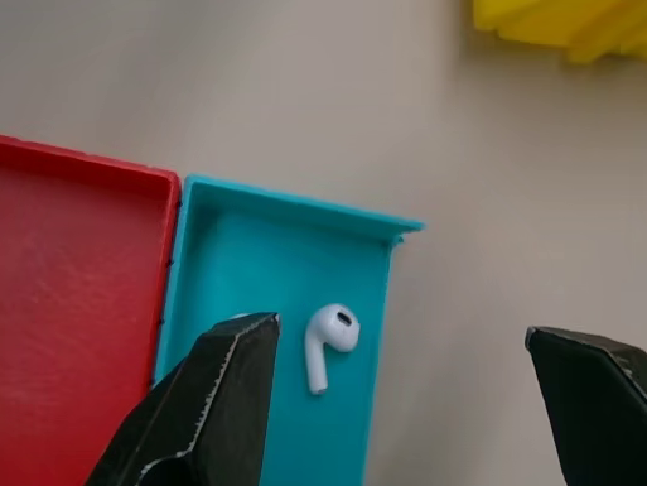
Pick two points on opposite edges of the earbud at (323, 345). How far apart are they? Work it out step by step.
True span ≈ 2.4 cm
Endpoints: (308, 369), (348, 309)
Apparent span = √((348 - 308)² + (369 - 309)²) = 72 px
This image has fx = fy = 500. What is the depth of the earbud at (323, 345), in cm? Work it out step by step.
Distance from the camera = focal length × true span / apparent span = 500 × 2.4 / 72 = 16.7 cm
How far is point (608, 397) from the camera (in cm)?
7.4
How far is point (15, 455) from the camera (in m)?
0.143
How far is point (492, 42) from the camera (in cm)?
20.1
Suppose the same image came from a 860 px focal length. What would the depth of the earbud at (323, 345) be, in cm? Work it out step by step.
Distance from the camera = focal length × true span / apparent span = 860 × 2.4 / 72 = 28.7 cm
